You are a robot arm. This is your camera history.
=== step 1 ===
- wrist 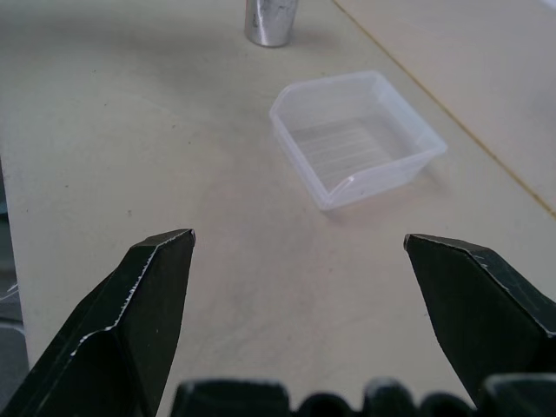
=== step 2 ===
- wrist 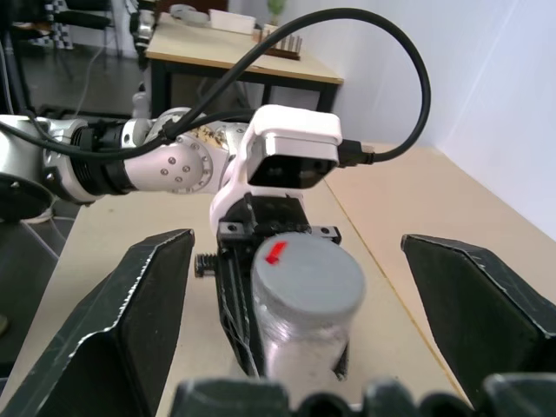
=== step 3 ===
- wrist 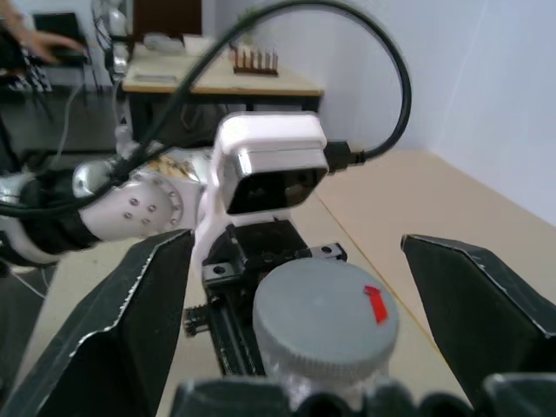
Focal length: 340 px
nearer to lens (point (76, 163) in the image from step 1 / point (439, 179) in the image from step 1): Point (76, 163) in the image from step 1
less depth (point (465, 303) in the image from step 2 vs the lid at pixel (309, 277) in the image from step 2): Point (465, 303) in the image from step 2
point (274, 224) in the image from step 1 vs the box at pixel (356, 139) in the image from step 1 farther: The box at pixel (356, 139) in the image from step 1
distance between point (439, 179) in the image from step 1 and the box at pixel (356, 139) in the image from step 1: 8.0 cm
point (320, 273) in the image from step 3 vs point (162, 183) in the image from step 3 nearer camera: Point (320, 273) in the image from step 3
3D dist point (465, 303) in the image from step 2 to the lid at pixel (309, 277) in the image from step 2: 6.3 cm
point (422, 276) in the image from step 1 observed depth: 9.5 cm
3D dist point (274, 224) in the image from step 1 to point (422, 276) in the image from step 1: 15.7 cm
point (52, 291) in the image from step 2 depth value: 34.6 cm
